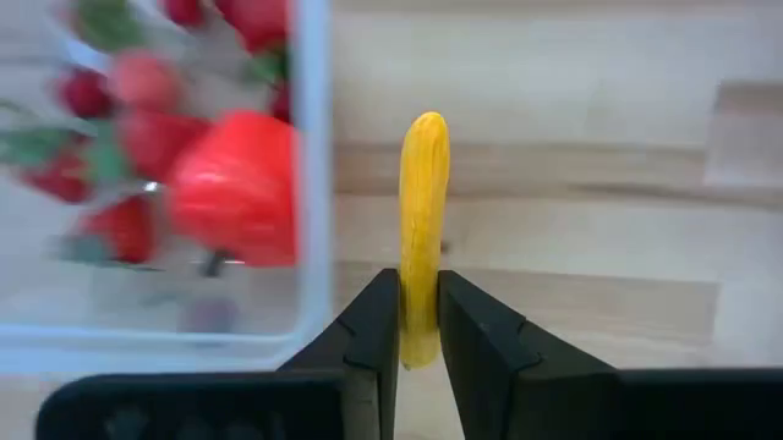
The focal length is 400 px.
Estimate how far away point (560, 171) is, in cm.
17.8
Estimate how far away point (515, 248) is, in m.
0.185
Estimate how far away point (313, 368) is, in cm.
5.8
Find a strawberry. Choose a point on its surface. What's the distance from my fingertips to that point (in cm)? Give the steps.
Where the fingertips would meet: pixel (428, 287), depth ≈ 10.9 cm
Strawberry: pixel (86, 98), depth ≈ 17.6 cm
Ahead = object depth − fingertip depth = 17.6 − 10.9 = 6.7 cm
Right of the fingertips ≈ -14.6 cm
Down from the fingertips ≈ -7.2 cm
Distance = √(ahead² + right² + down²) = √(6.7² + (-14.6)² + (-7.2)²) = 17.6 cm
